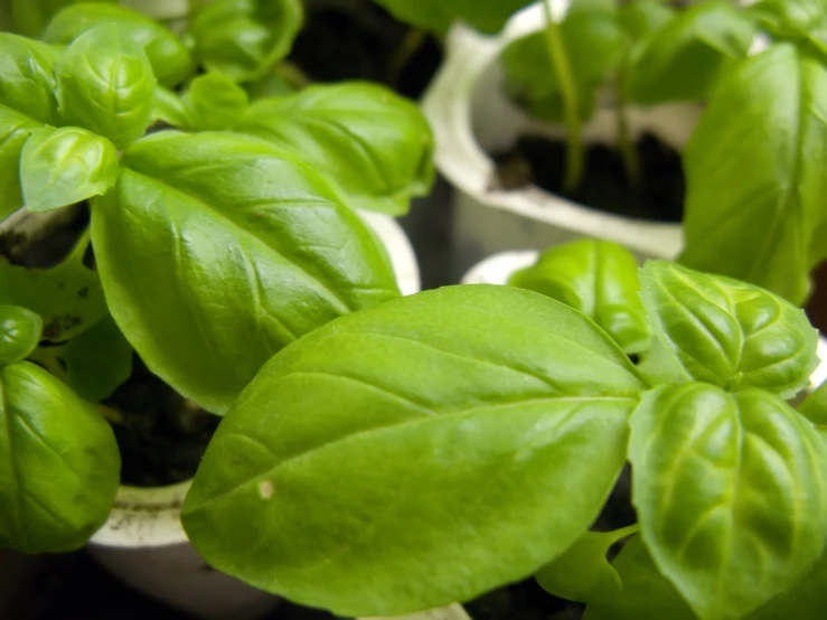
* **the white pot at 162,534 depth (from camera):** 6.6 inches.
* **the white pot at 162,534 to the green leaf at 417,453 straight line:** 2.1 inches.
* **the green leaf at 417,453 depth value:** 5.3 inches.
